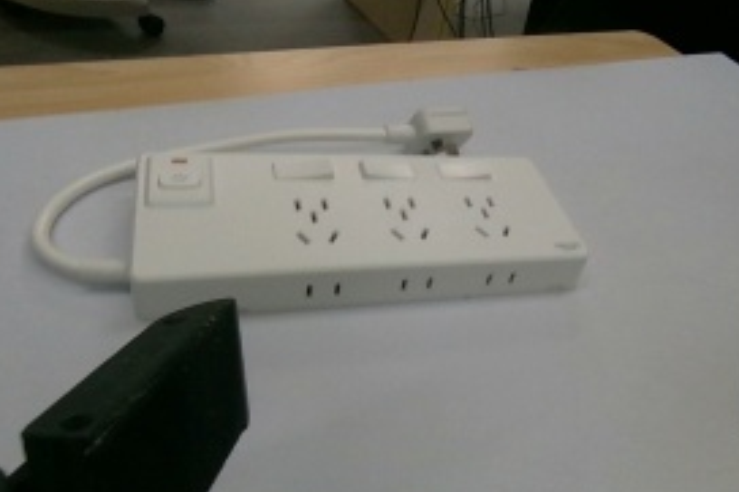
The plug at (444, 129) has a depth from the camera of 14 inches.
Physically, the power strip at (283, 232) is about 8 inches in length.
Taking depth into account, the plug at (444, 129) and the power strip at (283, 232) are 5 inches apart.
